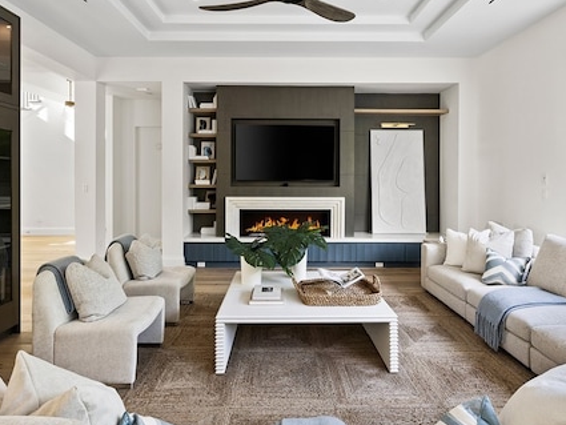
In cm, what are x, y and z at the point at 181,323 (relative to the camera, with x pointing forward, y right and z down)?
(362, -87, 94)

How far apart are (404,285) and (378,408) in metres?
2.64

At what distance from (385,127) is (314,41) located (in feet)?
6.29

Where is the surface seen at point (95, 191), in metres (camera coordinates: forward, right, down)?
(5.68, -2.59, -0.31)

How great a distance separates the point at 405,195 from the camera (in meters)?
5.98

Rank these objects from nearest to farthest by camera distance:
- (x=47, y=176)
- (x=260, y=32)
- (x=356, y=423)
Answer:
(x=356, y=423), (x=260, y=32), (x=47, y=176)

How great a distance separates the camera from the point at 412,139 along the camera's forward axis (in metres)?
6.06

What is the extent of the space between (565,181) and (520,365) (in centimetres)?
202

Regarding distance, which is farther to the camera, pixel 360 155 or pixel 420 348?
pixel 360 155

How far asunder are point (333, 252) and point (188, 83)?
3.12 meters

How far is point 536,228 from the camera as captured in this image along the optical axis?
434 cm

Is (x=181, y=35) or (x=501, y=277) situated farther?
(x=181, y=35)

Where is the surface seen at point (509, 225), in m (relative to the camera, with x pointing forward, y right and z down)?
(4.86, 2.71, 0.15)

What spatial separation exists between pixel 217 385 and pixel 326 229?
354 centimetres

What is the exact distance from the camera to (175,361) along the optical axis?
9.51 feet

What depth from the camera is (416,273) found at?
541cm

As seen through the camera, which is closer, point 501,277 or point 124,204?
point 501,277

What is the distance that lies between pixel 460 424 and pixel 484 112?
5.07 meters

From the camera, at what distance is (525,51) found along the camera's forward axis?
14.3ft

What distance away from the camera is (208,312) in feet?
12.9

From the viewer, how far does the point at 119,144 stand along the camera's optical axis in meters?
7.13

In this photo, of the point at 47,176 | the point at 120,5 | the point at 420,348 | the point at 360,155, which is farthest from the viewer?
the point at 47,176

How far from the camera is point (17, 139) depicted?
3372 mm
